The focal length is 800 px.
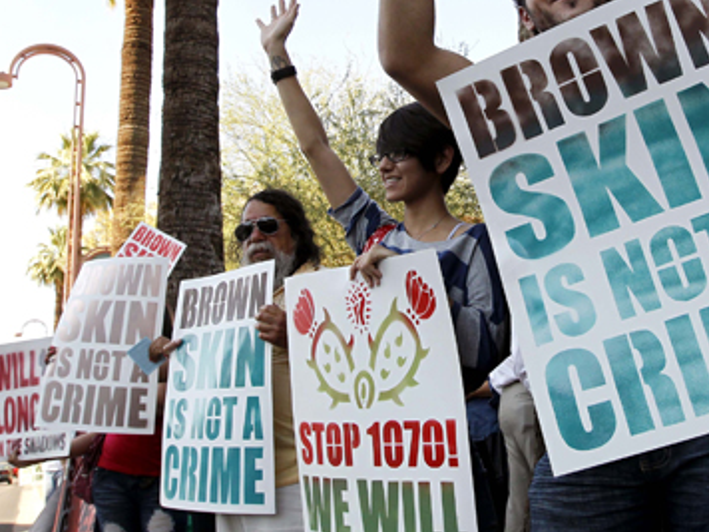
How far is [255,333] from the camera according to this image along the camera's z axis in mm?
2940

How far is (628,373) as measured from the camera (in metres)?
1.42

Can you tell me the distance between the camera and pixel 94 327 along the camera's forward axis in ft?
12.6

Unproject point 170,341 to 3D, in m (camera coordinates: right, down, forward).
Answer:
(-0.76, 0.31, 3.33)

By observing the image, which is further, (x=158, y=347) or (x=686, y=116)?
(x=158, y=347)

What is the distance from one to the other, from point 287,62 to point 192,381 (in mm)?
1286

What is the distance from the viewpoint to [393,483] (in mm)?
2064

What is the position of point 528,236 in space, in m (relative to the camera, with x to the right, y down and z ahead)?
(0.34, -0.06, 1.56)

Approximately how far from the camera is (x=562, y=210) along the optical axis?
60.5 inches

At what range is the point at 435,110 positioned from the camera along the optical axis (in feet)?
6.02

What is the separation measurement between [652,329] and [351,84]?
17230 mm

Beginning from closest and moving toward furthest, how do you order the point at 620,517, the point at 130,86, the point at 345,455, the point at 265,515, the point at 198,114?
1. the point at 620,517
2. the point at 345,455
3. the point at 265,515
4. the point at 198,114
5. the point at 130,86

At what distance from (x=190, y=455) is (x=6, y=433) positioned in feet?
5.72

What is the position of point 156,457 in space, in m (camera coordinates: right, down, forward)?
(-0.89, 0.86, 3.63)

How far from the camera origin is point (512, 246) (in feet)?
5.13

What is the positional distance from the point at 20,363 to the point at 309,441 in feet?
8.70

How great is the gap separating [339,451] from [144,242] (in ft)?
7.64

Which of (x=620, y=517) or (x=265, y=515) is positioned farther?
(x=265, y=515)

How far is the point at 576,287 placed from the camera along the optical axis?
1.49m

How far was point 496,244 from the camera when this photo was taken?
1.58 m

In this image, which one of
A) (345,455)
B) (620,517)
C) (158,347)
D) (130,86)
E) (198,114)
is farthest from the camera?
(130,86)

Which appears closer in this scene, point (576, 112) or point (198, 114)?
point (576, 112)

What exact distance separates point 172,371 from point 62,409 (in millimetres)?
791
